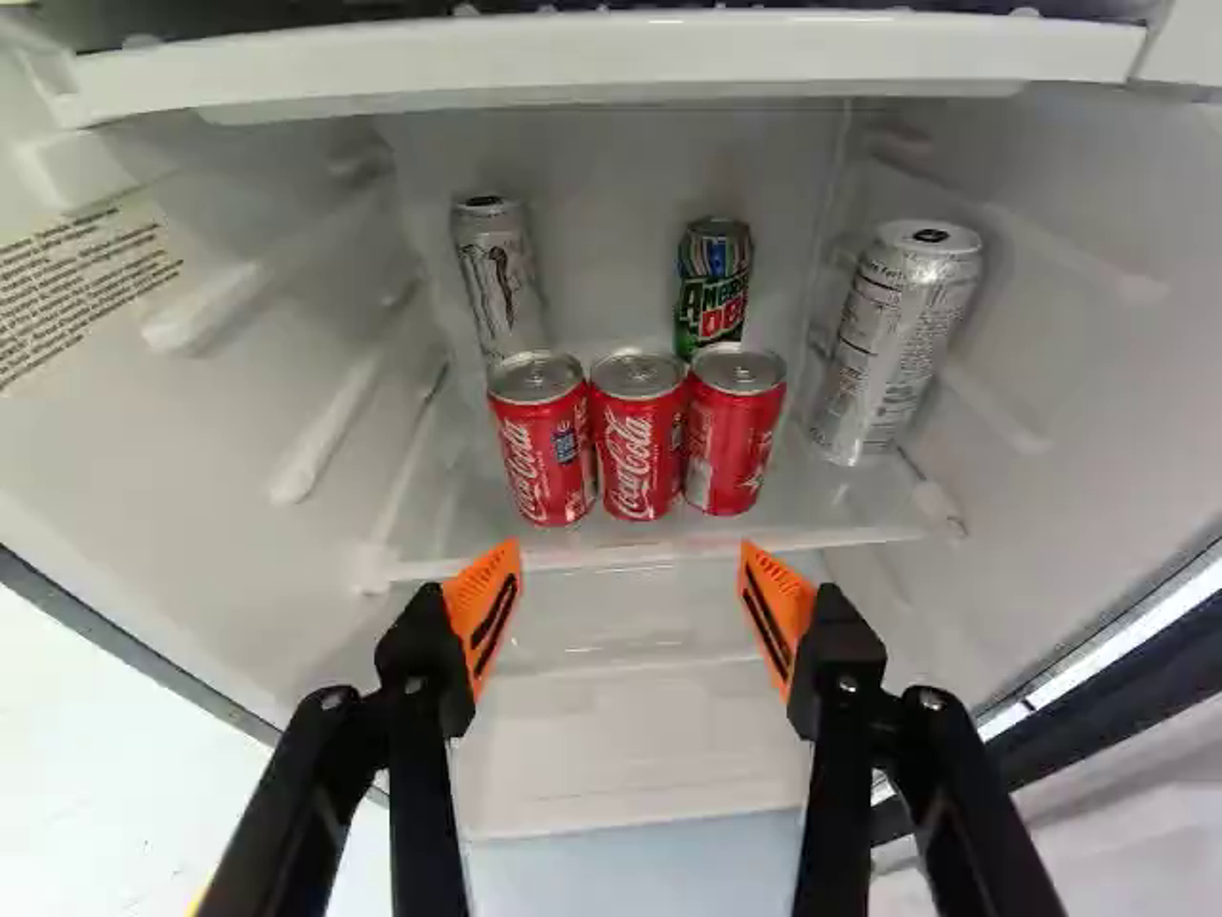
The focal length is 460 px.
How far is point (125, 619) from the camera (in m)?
0.161
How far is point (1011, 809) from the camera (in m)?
0.089
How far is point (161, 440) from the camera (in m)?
0.168
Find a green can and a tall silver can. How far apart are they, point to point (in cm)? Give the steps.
Green can: pixel (715, 249), depth: about 37.0 cm
Tall silver can: pixel (919, 272), depth: about 24.5 cm
Gap across the image: about 11.5 cm
Depth gap = 37.0 - 24.5 = 12.5 cm
Straight-line distance = sqrt(gap across the image^2 + depth gap^2) = sqrt(11.5^2 + 12.5^2) = 17.0 cm
